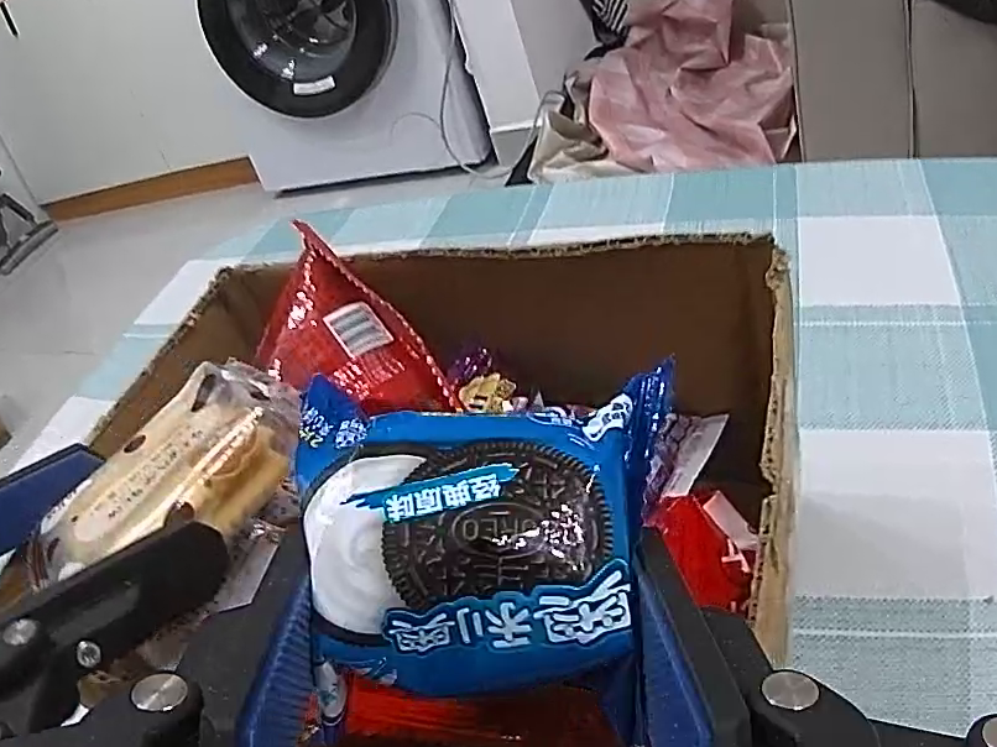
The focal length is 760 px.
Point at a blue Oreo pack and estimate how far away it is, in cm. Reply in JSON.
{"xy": [468, 547], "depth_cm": 10.9}
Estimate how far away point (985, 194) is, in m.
0.333
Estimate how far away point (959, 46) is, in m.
0.882
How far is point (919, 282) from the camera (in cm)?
30.1
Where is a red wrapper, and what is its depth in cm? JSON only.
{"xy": [329, 324], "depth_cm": 22.1}
